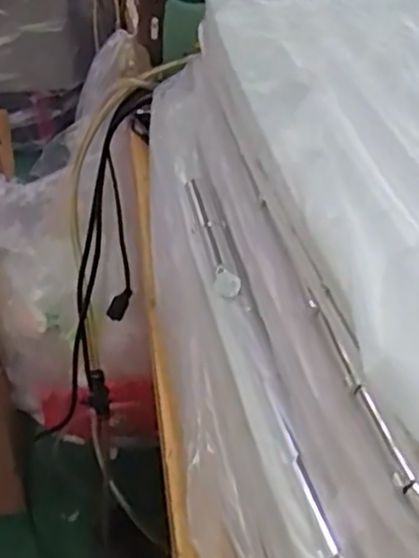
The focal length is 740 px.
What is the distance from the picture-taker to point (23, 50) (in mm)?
1657

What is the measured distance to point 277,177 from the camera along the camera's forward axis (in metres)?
0.369

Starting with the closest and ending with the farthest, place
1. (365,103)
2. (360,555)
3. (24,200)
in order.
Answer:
(360,555) < (365,103) < (24,200)

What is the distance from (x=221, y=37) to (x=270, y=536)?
28.9 centimetres

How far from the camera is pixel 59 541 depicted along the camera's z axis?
1113 millimetres

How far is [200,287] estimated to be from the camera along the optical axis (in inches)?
17.39

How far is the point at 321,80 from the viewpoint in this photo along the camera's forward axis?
0.436 metres

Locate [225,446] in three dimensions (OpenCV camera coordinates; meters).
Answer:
(0.008, 0.086, 0.397)

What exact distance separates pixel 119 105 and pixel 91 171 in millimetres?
87

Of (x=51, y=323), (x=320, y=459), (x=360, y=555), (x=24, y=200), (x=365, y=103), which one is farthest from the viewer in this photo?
(x=51, y=323)

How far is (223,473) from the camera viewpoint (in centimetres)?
39.3

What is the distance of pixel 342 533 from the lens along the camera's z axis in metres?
0.328

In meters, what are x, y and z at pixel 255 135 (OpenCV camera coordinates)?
(0.025, -0.079, 0.403)

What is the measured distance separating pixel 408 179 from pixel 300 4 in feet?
0.749

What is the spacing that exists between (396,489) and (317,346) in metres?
0.078

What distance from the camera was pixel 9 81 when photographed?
67.37 inches

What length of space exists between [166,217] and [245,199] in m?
0.053

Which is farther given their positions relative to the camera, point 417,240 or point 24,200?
point 24,200

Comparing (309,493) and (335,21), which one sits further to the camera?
(335,21)

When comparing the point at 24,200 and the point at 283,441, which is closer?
the point at 283,441

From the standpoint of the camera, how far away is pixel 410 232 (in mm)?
330

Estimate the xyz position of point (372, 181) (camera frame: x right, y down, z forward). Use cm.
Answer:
(7.8, -4.7, 35.8)

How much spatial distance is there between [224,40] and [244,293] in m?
0.158
